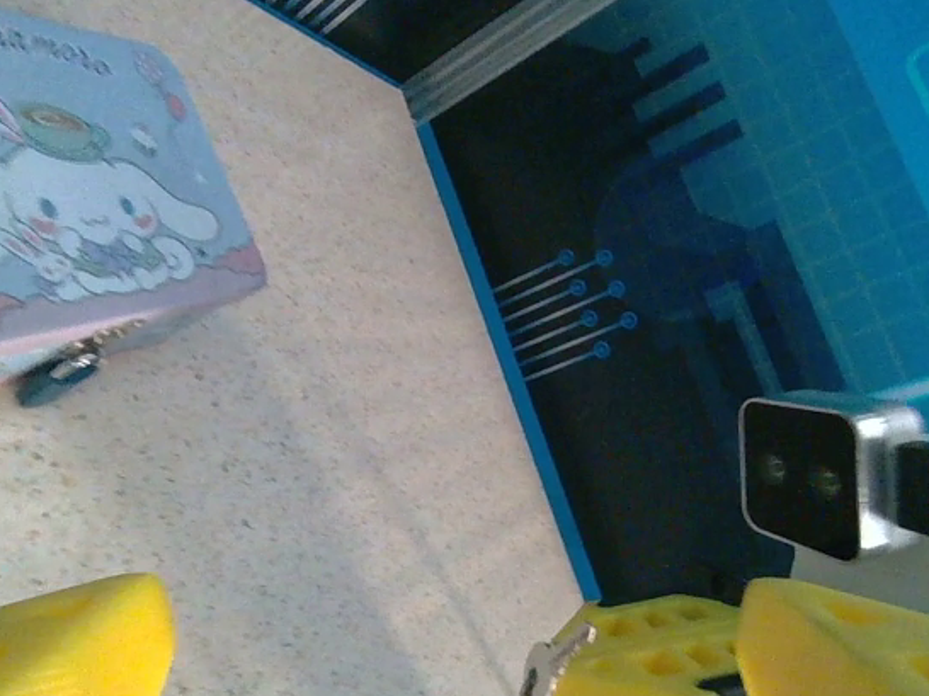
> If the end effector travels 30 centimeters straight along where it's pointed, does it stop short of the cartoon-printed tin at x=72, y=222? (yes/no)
No
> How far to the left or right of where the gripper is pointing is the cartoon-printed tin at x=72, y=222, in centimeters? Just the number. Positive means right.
-14.4
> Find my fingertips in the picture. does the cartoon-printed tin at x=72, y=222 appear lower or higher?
Higher
